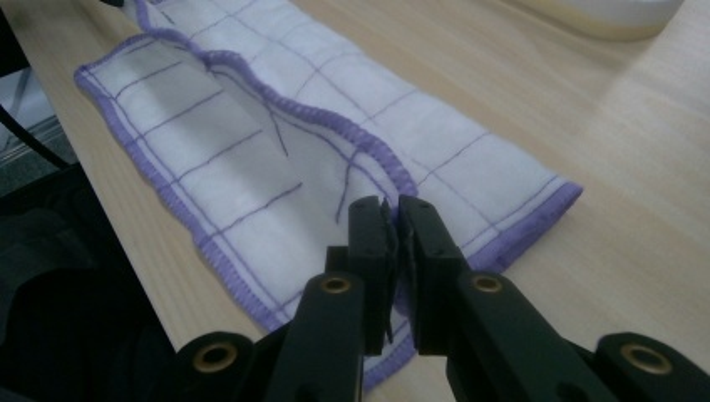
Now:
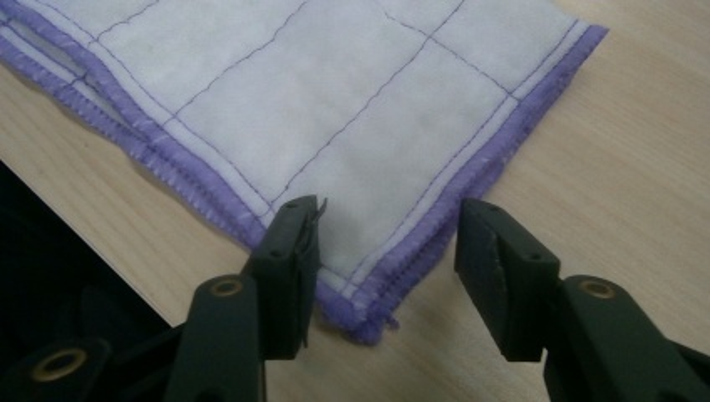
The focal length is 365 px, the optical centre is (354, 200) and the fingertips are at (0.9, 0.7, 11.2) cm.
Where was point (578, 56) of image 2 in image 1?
[555, 204]
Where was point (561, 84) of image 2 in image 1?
[541, 225]
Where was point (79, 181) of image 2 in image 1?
[157, 254]
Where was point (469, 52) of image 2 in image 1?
[462, 188]
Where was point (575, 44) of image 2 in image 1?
[552, 194]
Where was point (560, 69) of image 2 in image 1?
[539, 213]
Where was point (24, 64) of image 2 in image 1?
[145, 167]
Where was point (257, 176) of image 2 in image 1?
[270, 284]
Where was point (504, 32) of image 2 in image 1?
[496, 175]
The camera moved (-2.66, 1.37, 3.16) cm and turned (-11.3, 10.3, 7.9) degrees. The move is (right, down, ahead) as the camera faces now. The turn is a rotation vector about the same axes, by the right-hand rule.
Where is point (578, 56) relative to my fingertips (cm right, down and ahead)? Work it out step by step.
Same point in image 1: (555, 204)
Lens distortion: small
Without the rotation = (555, 204) rotated by (11.3, -10.3, -7.9) degrees = (474, 112)
Shift in x = 474 - 578 = -104 px
Pixels from centre = 474 - 354 = 120 px
Depth = (focal length · move right - pixels from centre · move ahead) / shift = (365 · (-2.66) - 120 · 3.16) / (-104) = (-970.9 - 379.2) / (-104) = -1350.1 / (-104) = 13.0 cm
Right of the camera = (x - centre x) · depth / focal length = (578 - 354) · 13.0 / 365 = 8.0 cm
Down from the camera = (y - centre y) · depth / focal length = (56 - 200) · 13.0 / 365 = -5.1 cm
Offset = (right, down, depth) - fingertips = (8.0, -5.1, 13.0) - (0.9, 0.7, 11.2) = (7.1, -5.8, 1.8) cm
Would closing now pinch that exact spot? no
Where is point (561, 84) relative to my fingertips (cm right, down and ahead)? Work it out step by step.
Same point in image 1: (541, 225)
Lens distortion: small
Without the rotation = (541, 225) rotated by (11.3, -10.3, -7.9) degrees = (463, 133)
Shift in x = 463 - 561 = -98 px
Pixels from centre = 463 - 354 = 109 px
Depth = (focal length · move right - pixels from centre · move ahead) / shift = (365 · (-2.66) - 109 · 3.16) / (-98) = (-970.9 - 344.44) / (-98) = -1315.34 / (-98) = 13.4 cm
Right of the camera = (x - centre x) · depth / focal length = (561 - 354) · 13.4 / 365 = 7.6 cm
Down from the camera = (y - centre y) · depth / focal length = (84 - 200) · 13.4 / 365 = -4.3 cm
Offset = (right, down, depth) - fingertips = (7.6, -4.3, 13.4) - (0.9, 0.7, 11.2) = (6.7, -5.0, 2.2) cm
Would closing now pinch that exact spot? no
